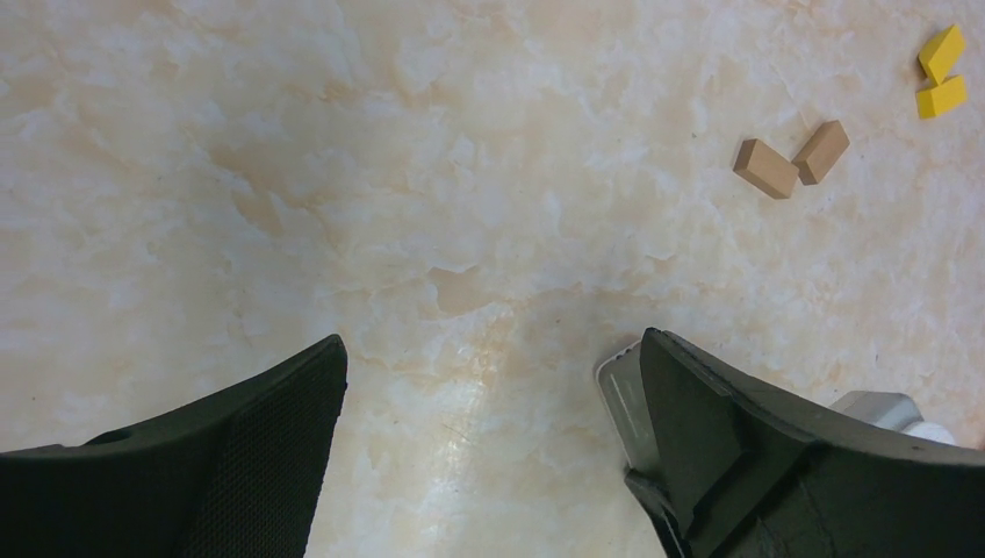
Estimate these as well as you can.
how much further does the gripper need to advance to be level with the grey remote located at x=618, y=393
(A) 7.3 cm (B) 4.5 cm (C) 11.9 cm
A
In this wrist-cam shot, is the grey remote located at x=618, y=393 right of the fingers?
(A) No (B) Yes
B
